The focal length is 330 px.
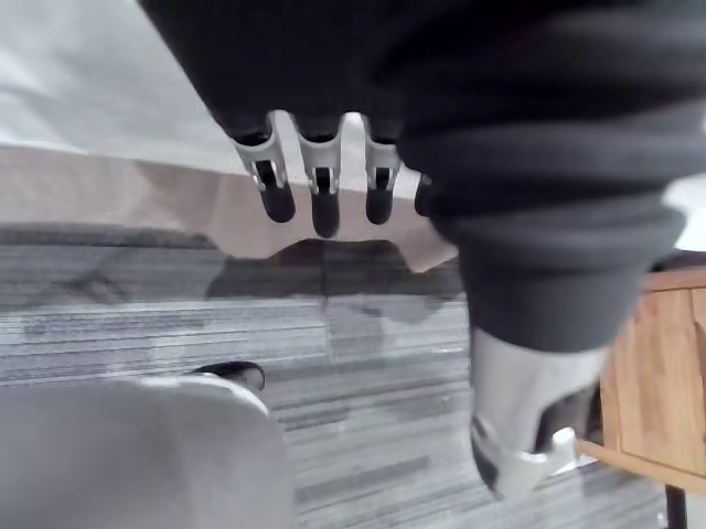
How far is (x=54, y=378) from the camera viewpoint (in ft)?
1.588

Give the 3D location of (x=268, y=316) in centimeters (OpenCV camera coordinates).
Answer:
(-16.7, 7.3, 59.0)

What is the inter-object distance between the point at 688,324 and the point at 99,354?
102.0 cm

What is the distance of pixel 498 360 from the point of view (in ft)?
0.237

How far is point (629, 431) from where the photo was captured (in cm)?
73.8

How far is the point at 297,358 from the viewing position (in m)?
0.597

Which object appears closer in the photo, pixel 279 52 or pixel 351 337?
pixel 279 52

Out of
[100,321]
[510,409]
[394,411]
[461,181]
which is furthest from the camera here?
[394,411]

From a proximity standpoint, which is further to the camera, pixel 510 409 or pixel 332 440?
pixel 332 440

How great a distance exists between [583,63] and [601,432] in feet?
3.381

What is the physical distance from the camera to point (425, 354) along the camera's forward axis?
702 mm

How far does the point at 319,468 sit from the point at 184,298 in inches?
14.87

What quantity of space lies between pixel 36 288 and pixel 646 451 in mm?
1146

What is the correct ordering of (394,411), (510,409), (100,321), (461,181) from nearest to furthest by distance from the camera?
1. (461,181)
2. (510,409)
3. (100,321)
4. (394,411)

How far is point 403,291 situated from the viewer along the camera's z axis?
0.695m

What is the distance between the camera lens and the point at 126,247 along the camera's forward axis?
0.534 m

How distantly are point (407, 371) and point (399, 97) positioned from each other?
66.7cm

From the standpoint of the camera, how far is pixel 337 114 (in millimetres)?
82

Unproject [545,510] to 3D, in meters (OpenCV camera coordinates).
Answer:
(0.422, 0.544, 0.773)

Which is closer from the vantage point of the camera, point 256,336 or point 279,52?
point 279,52

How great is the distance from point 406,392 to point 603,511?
671 mm

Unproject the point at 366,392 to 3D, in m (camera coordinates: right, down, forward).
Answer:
(0.007, 0.225, 0.641)

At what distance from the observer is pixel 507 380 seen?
74mm
